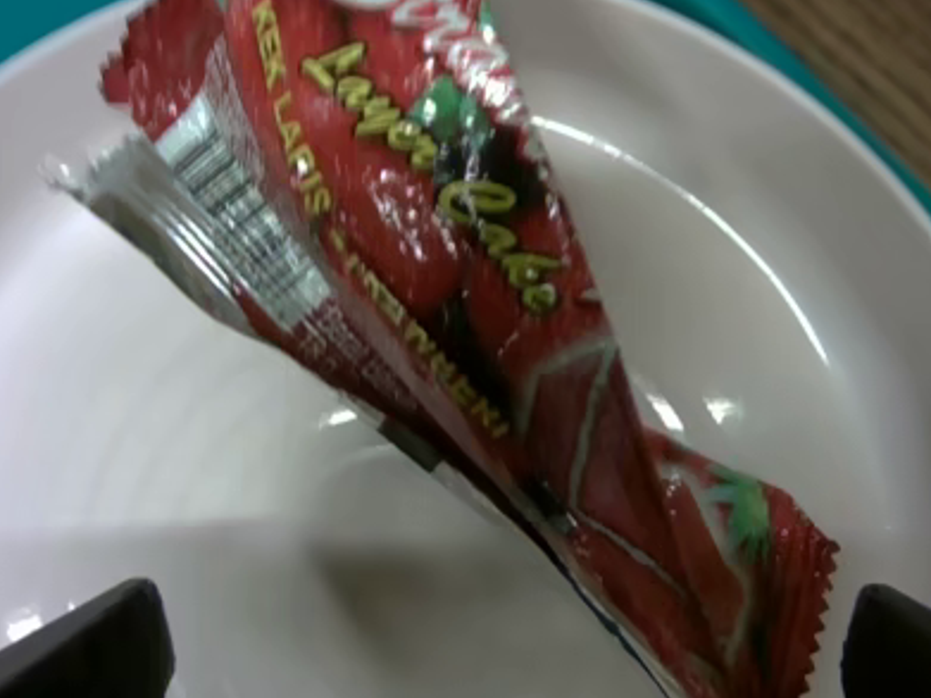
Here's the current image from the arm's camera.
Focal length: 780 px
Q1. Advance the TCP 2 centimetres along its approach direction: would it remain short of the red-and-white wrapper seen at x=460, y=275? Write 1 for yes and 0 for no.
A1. 0

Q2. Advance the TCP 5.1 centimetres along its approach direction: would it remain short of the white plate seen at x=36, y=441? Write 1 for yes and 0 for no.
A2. 0

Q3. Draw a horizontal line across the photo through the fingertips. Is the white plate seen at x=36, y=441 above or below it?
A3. Above.

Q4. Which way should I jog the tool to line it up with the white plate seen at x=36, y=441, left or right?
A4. Left.

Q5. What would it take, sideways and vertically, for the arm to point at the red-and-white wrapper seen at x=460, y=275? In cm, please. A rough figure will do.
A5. Left by 0 centimetres, up by 4 centimetres.

